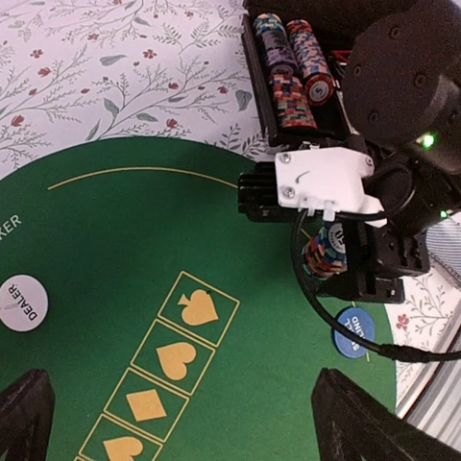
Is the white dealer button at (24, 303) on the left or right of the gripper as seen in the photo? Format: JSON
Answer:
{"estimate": "left"}
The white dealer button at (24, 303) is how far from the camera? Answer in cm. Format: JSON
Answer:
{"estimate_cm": 24}
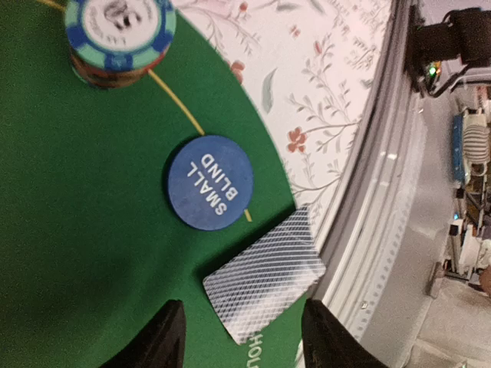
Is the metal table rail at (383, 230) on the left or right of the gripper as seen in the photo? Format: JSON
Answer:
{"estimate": "right"}
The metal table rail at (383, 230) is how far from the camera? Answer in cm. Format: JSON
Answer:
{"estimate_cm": 25}
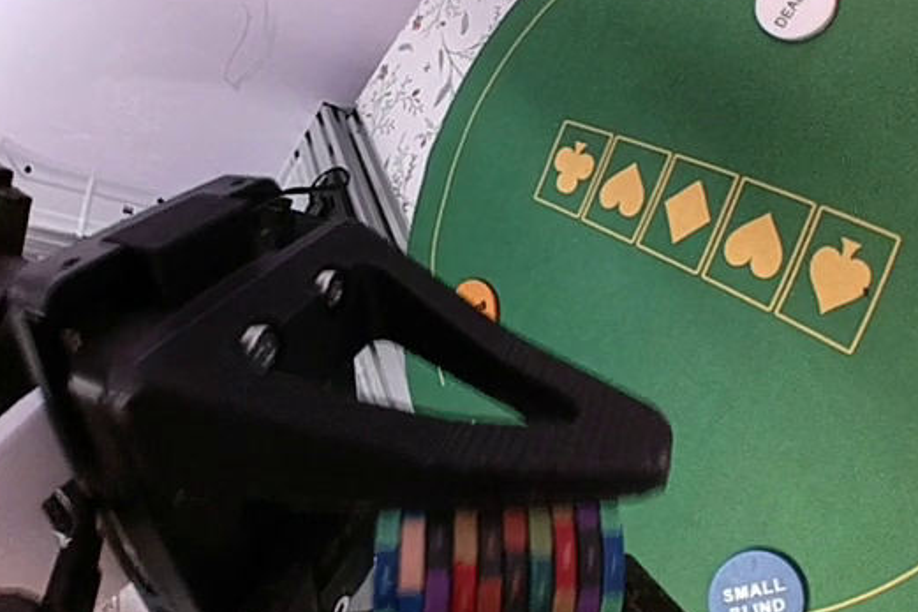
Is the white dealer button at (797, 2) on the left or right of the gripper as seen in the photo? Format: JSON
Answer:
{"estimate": "right"}
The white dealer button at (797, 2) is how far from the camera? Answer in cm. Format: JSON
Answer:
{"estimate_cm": 25}
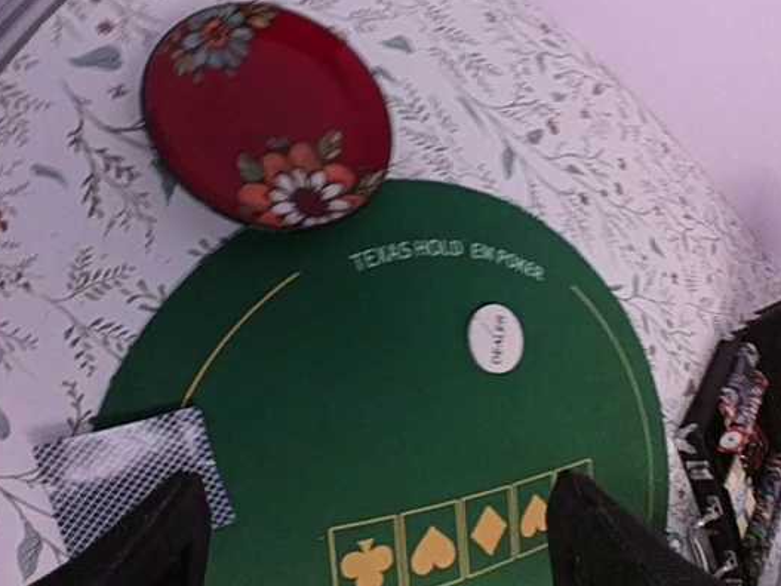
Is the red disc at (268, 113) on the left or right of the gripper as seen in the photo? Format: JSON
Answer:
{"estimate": "left"}
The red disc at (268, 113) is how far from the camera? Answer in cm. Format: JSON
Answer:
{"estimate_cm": 29}
